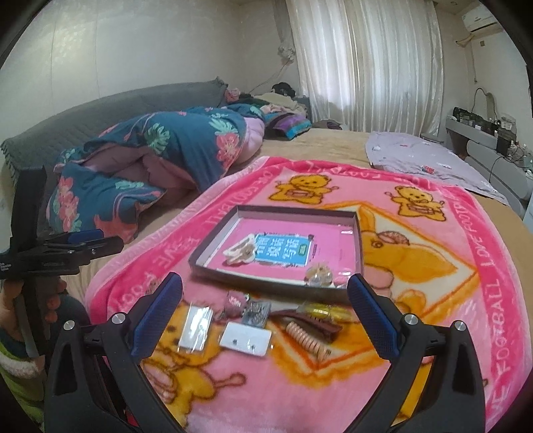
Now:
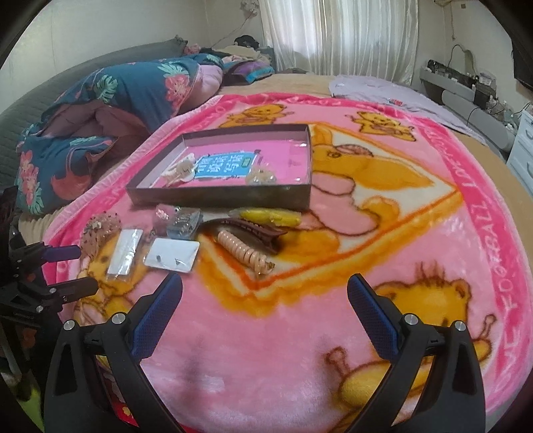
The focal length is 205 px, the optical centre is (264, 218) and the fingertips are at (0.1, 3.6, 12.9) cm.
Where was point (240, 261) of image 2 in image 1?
[305, 348]
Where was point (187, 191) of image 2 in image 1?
[256, 281]
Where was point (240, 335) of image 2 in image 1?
[302, 402]
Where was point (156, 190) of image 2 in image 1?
[224, 273]
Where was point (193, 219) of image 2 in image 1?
[263, 309]
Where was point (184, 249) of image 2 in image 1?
[259, 337]
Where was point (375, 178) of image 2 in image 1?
[410, 270]
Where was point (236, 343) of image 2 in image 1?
[299, 407]
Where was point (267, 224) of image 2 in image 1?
[327, 320]
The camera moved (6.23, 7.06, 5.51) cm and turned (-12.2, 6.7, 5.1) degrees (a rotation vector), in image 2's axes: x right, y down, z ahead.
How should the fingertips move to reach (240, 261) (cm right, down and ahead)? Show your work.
Match in image 1: (305, 348)
Lens distortion: too large to triangulate
Depth by eye ~ 21.1 cm
Right of the camera = (x - centre x) * depth / focal length = (240 - 264) * 21.1 / 205 = -2.5 cm
Down from the camera = (y - centre y) * depth / focal length = (261 - 218) * 21.1 / 205 = 4.4 cm
From the fingertips = (right, down, depth) - fingertips = (-2.5, 4.4, 21.1) - (0.1, 3.6, 12.9) = (-2.6, 0.8, 8.2) cm
If I closed now, would that point be between the fingertips? no
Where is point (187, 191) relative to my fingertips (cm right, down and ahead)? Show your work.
Match in image 1: (256, 281)
Lens distortion: too large to triangulate
Depth by eye ~ 26.4 cm
Right of the camera ~ -10.5 cm
Down from the camera ~ -3.7 cm
From the fingertips = (right, down, depth) - fingertips = (-10.5, -3.7, 26.4) - (0.1, 3.6, 12.9) = (-10.6, -7.3, 13.5) cm
If I closed now, would that point be between the fingertips? no
